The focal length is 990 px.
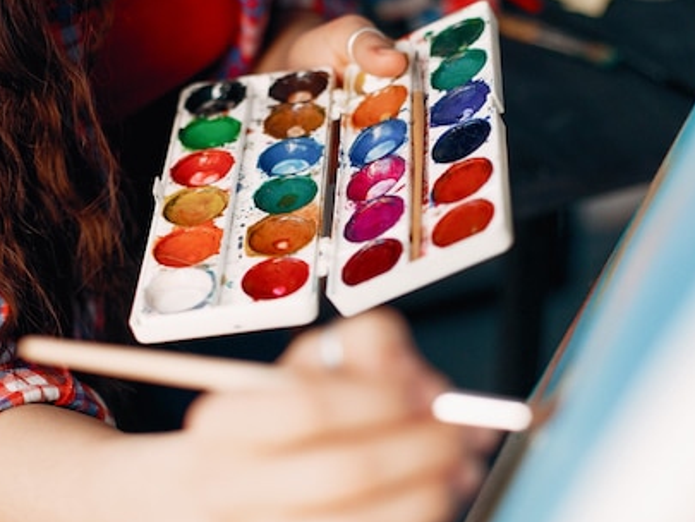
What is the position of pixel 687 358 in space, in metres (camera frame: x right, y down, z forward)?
(0.07, 0.02, 0.22)

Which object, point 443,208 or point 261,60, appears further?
point 261,60

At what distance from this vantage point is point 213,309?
481mm

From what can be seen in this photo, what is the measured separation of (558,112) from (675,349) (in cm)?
63

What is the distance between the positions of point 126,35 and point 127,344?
0.75ft

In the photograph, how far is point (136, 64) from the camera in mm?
669

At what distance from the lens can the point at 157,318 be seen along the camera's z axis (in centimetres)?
47

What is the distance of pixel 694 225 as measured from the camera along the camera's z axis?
236 millimetres

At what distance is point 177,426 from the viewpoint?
65 cm

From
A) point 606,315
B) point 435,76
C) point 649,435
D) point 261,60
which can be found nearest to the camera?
point 649,435

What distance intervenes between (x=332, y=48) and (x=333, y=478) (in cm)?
42

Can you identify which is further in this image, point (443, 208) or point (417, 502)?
point (443, 208)

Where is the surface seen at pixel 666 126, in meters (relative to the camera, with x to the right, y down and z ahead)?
(0.23, -0.10, 0.73)

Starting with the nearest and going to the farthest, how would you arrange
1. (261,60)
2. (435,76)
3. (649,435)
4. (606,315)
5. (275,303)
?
(649,435) → (606,315) → (275,303) → (435,76) → (261,60)

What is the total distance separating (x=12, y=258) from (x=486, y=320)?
0.97m

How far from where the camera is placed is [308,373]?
32 cm

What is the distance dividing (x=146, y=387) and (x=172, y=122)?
174mm

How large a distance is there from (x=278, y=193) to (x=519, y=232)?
1.26ft

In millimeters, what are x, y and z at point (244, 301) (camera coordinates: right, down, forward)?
(-50, 20, 484)

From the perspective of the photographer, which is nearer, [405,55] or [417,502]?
[417,502]

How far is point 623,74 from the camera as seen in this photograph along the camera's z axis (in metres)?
0.86

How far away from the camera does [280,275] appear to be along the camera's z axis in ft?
1.63

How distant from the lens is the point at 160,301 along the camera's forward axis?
0.49m
